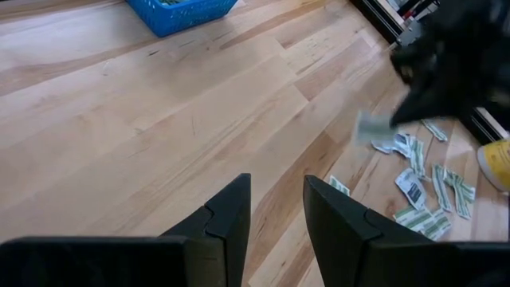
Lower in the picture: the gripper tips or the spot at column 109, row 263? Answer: In the picture, the spot at column 109, row 263 appears lower than the gripper tips.
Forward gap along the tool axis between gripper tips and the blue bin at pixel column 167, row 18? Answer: It's 22.4 centimetres.
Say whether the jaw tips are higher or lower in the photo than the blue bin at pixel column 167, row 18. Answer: The jaw tips are lower in the photo.
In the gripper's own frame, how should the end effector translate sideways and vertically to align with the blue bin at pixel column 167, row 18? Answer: The in-plane displacement from the gripper axis to the blue bin at pixel column 167, row 18 amounts to 11.1 centimetres to the left and 9.1 centimetres up.
